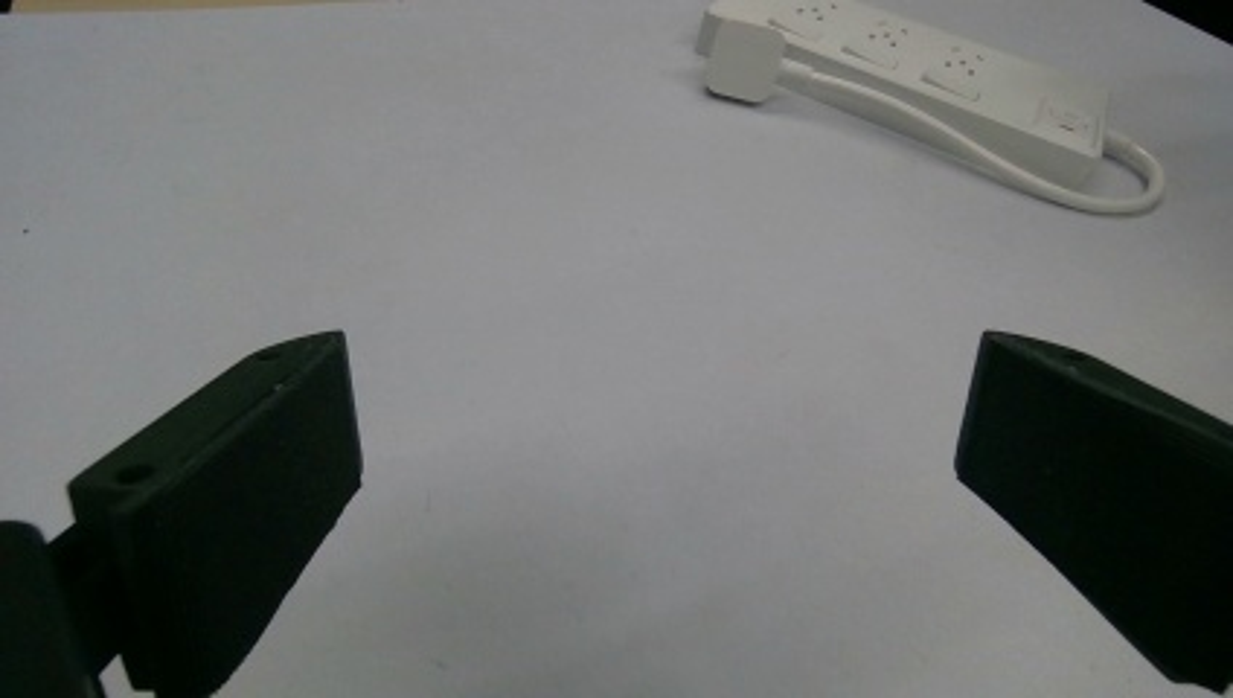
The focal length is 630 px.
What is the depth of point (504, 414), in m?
0.192
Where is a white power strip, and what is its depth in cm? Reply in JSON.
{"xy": [1013, 114], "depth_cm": 31.3}
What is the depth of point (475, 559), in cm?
16.3
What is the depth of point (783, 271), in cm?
25.2
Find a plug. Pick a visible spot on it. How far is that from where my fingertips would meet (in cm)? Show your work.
Where the fingertips would meet: at (673, 360), depth ≈ 11.2 cm
Plug: at (745, 47), depth ≈ 31.9 cm
Ahead = object depth − fingertip depth = 31.9 − 11.2 = 20.7 cm
Right of the fingertips ≈ 5.5 cm
Down from the fingertips ≈ -15.5 cm
Straight-line distance = √(ahead² + right² + down²) = √(20.7² + 5.5² + (-15.5)²) = 26.4 cm
